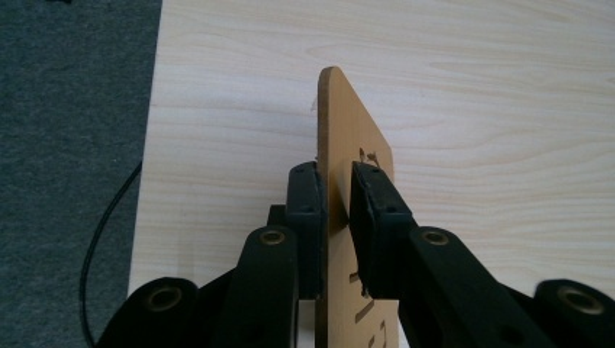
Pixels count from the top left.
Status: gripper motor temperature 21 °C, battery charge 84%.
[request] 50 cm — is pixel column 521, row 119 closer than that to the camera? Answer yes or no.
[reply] Yes
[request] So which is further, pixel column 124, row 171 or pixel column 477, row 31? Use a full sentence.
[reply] In this photo, of pixel column 124, row 171 and pixel column 477, row 31, the more distant one is pixel column 124, row 171.
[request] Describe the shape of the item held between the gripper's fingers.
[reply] It is a thin, flat panel with rounded corners.
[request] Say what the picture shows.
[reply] A black gripper is grasping a thin wooden panel on its edge above a light wood-grain tabletop.
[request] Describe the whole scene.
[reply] A black two-fingered gripper holds a thin brown wooden panel with dark markings upright over a pale wood-grain surface. To the left is a dark grey-blue textured floor, with a black cable running beside the edge of the surface.
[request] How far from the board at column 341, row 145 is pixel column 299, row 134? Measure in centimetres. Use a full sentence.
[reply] A string stretched from pixel column 299, row 134 to the board at column 341, row 145 would measure 11.4 cm.
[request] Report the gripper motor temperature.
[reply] 21 °C
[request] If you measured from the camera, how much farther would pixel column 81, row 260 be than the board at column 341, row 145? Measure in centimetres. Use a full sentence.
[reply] Taking the board at column 341, row 145 as the reference, pixel column 81, row 260 is farther away by 65.0 cm.
